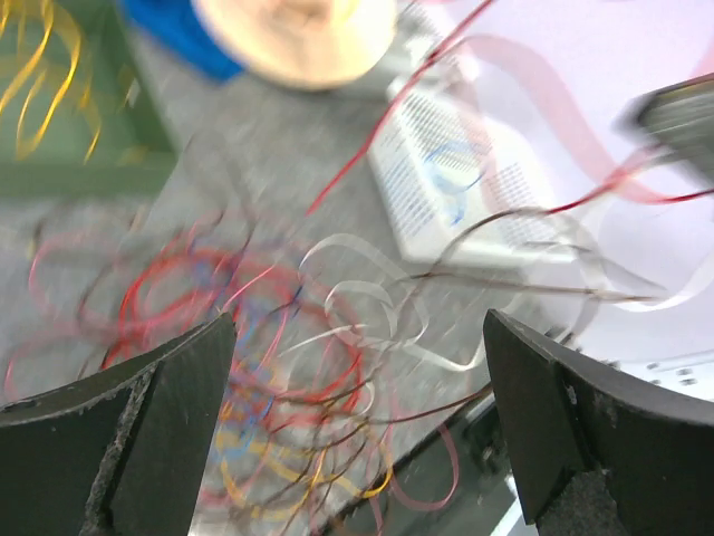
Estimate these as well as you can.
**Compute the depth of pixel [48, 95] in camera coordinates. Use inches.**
15.1

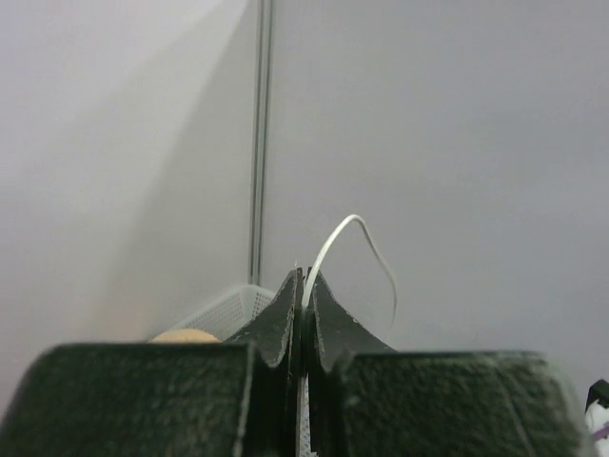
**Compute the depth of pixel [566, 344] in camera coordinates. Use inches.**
26.5

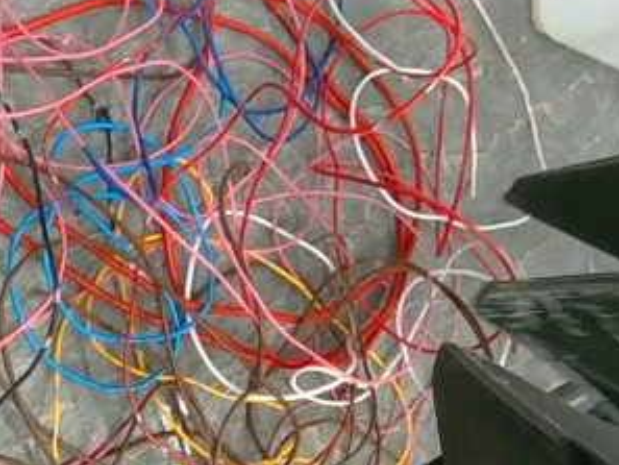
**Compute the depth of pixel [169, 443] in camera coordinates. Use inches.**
11.2

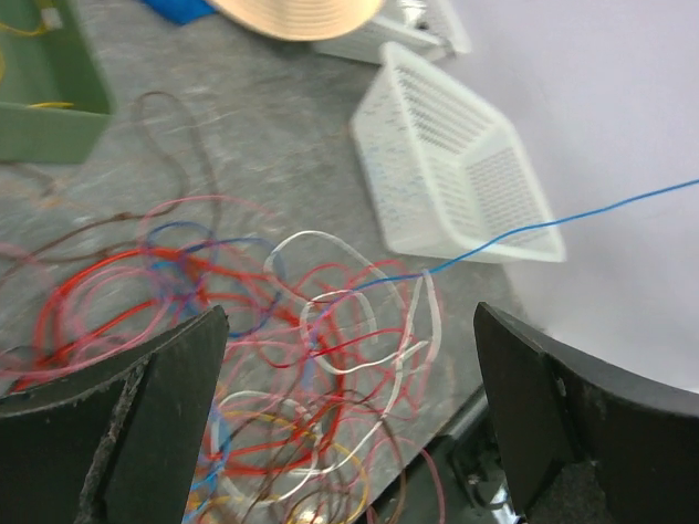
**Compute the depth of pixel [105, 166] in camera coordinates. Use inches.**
12.4

